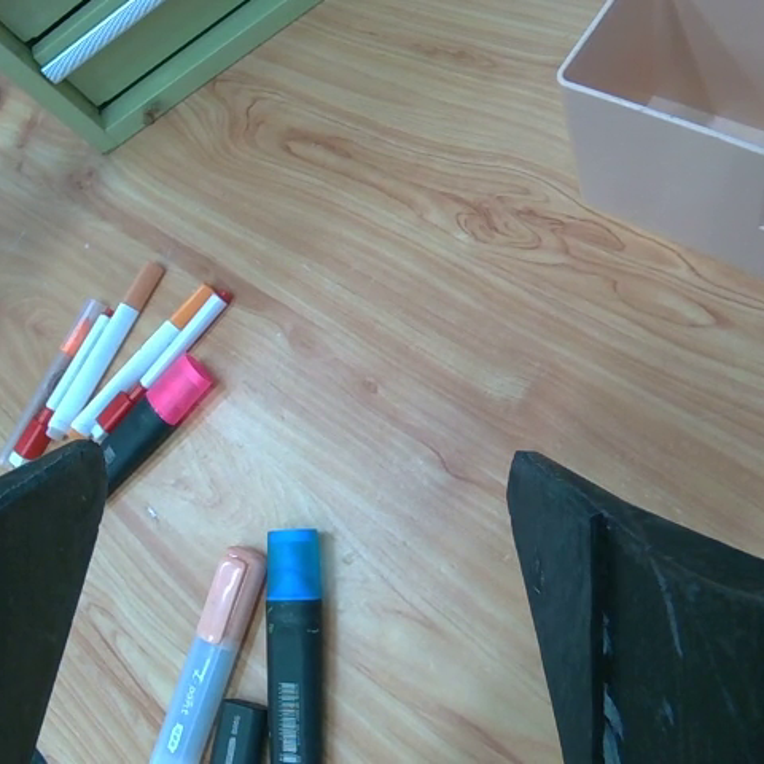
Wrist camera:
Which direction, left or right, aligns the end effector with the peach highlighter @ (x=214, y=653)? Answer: My answer: left.
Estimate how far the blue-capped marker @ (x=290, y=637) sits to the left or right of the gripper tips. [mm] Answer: Probably 12 millimetres to the left.
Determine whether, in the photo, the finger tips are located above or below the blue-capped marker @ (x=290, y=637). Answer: The finger tips appear above the blue-capped marker @ (x=290, y=637) in the photo.
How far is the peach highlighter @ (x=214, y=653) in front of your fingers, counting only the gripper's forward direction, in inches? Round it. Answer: I'd say 1 inch.
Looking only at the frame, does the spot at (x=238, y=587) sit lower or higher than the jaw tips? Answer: In the frame, the spot at (x=238, y=587) appears lower than the jaw tips.
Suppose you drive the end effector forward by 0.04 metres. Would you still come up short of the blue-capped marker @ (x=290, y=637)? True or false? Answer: false
